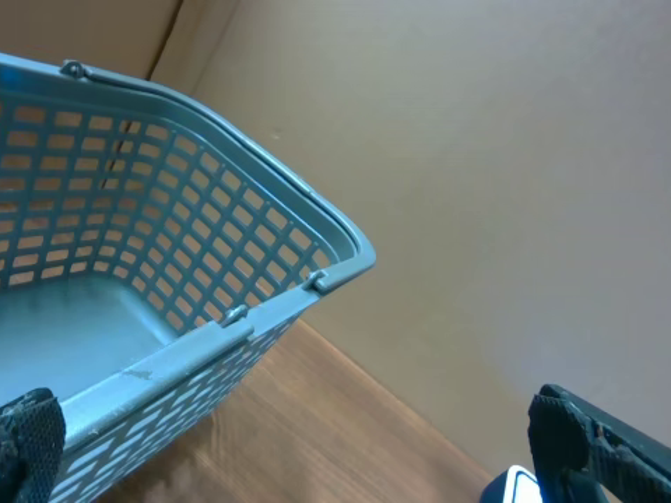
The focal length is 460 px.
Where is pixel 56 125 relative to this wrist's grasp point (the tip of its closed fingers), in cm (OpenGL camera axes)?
(-23.6, 14.5, -28.3)

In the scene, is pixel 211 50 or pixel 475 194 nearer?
pixel 475 194

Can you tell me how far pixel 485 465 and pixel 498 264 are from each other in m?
0.348

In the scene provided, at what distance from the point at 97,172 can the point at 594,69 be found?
620 millimetres

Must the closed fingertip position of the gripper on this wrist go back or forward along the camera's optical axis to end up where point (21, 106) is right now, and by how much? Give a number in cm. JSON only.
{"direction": "forward", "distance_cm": 23.9}

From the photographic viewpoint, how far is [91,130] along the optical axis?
0.409 metres

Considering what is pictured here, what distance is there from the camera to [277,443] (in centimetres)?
54.9

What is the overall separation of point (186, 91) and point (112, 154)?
372 millimetres

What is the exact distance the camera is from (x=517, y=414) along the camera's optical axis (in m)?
0.741

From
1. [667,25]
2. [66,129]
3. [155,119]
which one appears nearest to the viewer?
[66,129]

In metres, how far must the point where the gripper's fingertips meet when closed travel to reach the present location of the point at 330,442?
0.558

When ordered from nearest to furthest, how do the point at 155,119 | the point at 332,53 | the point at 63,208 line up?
the point at 63,208 < the point at 155,119 < the point at 332,53

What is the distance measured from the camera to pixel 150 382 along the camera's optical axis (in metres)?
0.161

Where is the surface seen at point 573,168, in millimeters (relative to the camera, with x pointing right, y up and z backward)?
(323, 113, -641)

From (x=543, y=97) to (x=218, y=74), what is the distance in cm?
50.8

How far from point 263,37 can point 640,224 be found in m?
0.617

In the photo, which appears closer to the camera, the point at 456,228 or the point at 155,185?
the point at 155,185

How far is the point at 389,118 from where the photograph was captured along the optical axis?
700 mm

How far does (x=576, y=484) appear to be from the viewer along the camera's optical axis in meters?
0.080

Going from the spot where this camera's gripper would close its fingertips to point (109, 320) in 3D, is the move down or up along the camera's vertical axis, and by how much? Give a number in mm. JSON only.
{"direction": "down", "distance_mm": 45}

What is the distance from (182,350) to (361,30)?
633 millimetres

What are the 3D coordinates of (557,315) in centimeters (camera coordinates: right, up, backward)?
(32.4, -9.4, -69.0)

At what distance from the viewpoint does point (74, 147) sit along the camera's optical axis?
1.318 feet

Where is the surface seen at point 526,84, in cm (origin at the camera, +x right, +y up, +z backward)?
(25.8, 22.8, -63.6)

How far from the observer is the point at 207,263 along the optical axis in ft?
1.698

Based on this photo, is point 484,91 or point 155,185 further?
point 484,91

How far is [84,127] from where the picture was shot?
399 millimetres
